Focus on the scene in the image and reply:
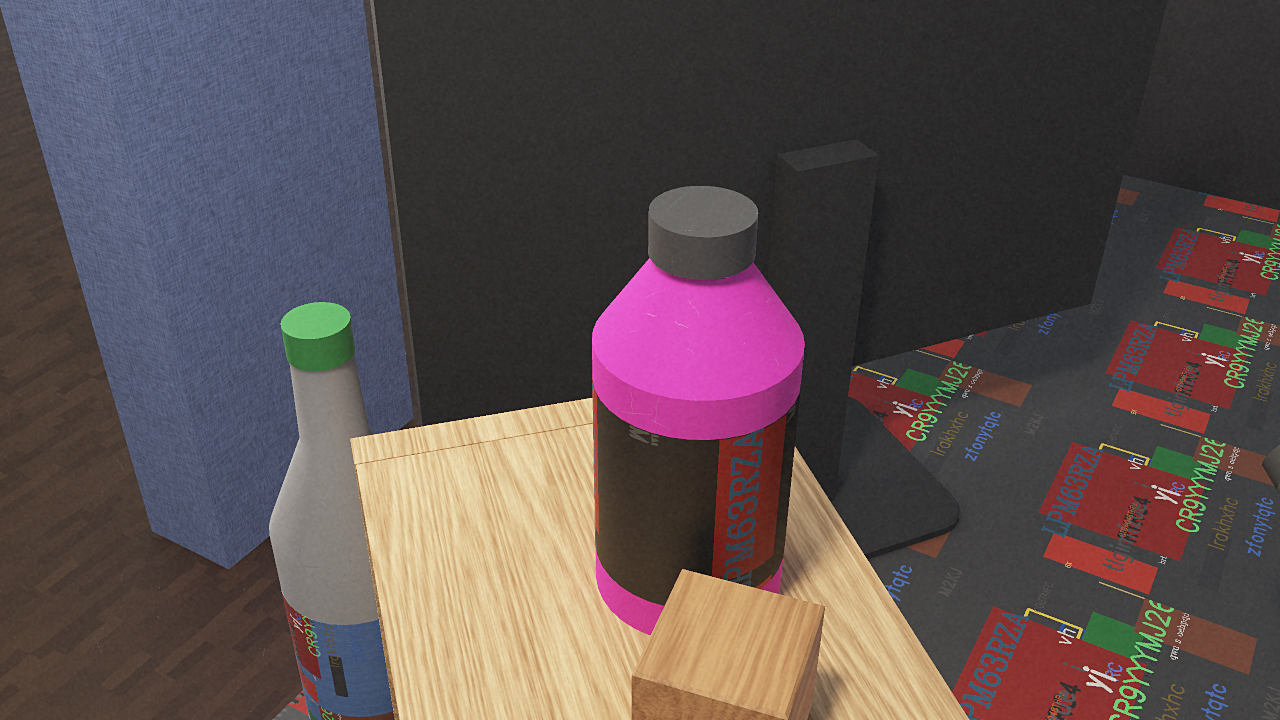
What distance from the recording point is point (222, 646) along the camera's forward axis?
74.71 inches

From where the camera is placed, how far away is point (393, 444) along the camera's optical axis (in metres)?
0.47

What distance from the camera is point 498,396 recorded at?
29.55 inches

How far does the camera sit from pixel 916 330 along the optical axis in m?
0.87

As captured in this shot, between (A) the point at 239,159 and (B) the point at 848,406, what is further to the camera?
(A) the point at 239,159

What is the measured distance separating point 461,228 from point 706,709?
0.41 meters

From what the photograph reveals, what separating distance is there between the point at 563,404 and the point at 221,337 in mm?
1488

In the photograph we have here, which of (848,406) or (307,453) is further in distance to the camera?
(848,406)

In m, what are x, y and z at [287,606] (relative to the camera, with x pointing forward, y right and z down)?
(0.617, -0.175, 0.122)

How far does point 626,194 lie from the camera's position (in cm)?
71.1

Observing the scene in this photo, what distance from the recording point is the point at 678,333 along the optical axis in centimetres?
33.8

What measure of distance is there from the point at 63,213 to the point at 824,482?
1321 millimetres

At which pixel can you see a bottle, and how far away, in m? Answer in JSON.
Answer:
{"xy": [693, 410], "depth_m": 0.340}

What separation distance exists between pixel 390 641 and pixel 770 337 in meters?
0.16

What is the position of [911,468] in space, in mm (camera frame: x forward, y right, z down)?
(921, 201, 80)

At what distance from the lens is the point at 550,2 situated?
630 mm

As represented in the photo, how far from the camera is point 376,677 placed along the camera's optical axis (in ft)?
2.05

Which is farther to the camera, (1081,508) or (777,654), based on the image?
(1081,508)
